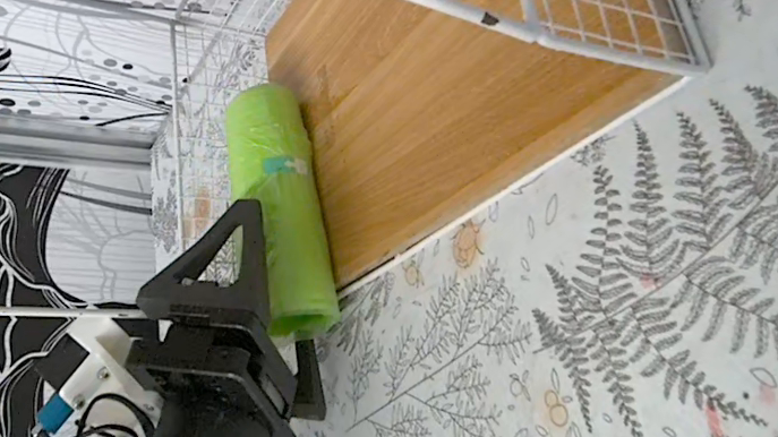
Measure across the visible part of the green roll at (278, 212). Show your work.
Physical size ~ 14.5 cm
Opposite edges: (256, 86), (301, 338)
Apparent size = sqrt((301 - 256)**2 + (338 - 86)**2) = 256 px
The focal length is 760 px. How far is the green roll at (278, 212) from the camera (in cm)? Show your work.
Distance = focal length * physical size / apparent size = 760 * 14.5 / 256 = 43.0 cm
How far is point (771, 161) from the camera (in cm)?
24.1
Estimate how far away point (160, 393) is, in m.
0.382
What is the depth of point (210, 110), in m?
0.676
